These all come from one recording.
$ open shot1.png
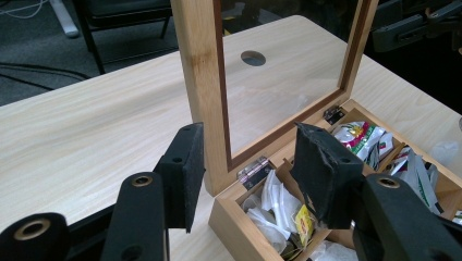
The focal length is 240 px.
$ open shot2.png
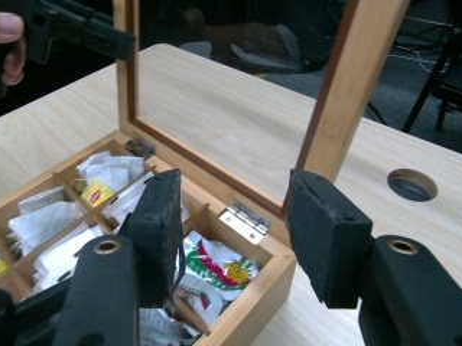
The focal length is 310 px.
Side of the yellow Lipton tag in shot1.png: right.
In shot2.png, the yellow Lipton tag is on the left.
